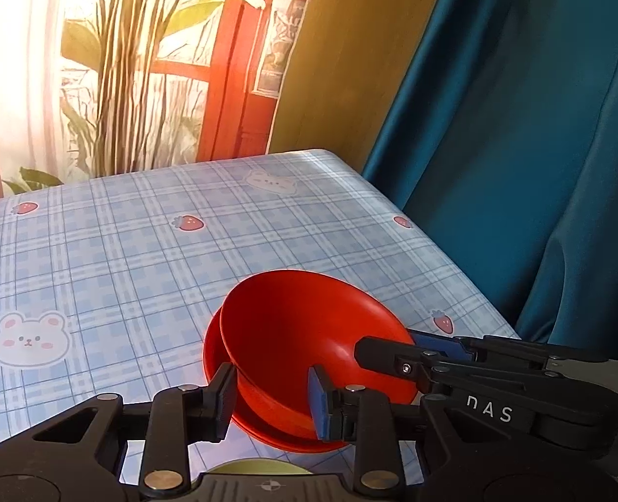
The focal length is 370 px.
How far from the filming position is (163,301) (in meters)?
0.283

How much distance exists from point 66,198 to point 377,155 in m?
0.560

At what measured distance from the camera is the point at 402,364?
0.623 feet

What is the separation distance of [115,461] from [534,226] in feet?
1.482

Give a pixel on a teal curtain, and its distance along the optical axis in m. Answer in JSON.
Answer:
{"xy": [524, 174], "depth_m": 0.379}

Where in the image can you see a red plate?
[213, 349]

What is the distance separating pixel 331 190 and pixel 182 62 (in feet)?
0.862

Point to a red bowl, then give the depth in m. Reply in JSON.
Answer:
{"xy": [303, 331], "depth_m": 0.229}

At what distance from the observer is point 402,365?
0.190 meters

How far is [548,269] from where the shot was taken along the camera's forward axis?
35.6 centimetres

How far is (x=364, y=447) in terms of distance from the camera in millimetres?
70

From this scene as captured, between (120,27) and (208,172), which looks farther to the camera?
(208,172)

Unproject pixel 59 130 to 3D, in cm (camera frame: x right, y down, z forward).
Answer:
(-31.8, -16.7, 38.1)

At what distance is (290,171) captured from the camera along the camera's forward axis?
0.509 m

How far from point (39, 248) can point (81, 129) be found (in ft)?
0.674

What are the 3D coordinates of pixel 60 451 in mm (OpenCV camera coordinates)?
(-50, 40, 54)

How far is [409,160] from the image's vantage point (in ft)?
2.226

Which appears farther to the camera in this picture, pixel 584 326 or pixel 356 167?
pixel 356 167

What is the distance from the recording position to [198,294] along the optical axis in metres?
0.300

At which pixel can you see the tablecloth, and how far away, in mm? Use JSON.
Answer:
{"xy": [92, 257], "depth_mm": 290}
